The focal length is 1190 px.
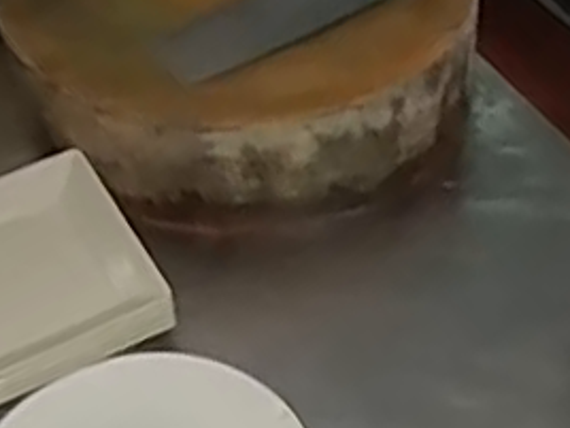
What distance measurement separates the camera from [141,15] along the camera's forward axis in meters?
1.016

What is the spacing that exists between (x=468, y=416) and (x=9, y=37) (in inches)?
21.11

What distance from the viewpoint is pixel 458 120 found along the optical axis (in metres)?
1.028

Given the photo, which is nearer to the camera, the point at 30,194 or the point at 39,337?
the point at 39,337

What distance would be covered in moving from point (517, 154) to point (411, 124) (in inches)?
4.74

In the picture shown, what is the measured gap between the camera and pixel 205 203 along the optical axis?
96.1cm

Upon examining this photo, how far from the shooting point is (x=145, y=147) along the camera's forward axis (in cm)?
96.5

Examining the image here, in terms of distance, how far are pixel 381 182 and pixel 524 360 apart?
0.230 metres

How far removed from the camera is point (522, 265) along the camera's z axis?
35.03 inches

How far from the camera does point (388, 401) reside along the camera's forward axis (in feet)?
2.704

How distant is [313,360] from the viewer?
0.912 meters

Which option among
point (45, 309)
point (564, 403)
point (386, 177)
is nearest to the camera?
point (564, 403)

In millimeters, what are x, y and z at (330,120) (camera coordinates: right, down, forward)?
(35, -72, 914)

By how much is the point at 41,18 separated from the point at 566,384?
550 mm

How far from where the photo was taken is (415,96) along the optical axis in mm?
957

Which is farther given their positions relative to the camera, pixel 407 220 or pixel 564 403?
pixel 407 220

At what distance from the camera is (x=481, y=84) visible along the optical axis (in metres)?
1.124

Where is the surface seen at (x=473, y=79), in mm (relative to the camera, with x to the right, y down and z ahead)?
(178, -127, 1109)

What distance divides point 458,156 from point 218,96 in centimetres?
22.1

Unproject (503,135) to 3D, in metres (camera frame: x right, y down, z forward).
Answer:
(0.200, -0.072, 1.078)

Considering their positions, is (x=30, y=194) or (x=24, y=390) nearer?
(x=24, y=390)

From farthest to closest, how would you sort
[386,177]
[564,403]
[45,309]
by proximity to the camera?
[386,177] > [45,309] > [564,403]

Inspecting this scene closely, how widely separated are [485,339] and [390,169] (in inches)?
7.74
